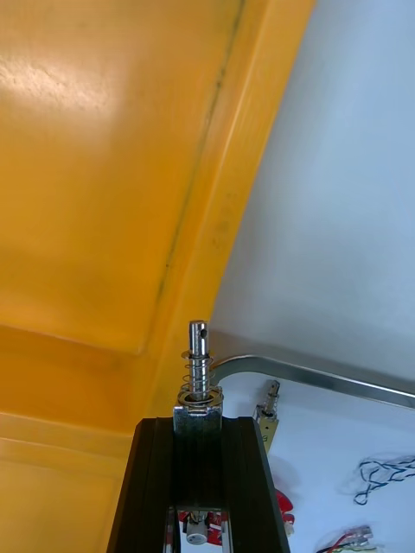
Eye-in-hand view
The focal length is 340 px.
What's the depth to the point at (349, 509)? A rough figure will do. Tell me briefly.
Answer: Roughly 285 millimeters.
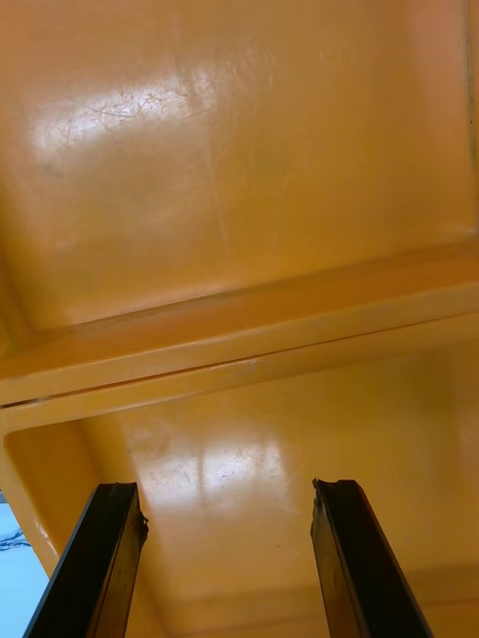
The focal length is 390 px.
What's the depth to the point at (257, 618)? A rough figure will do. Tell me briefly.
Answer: Roughly 346 millimeters.
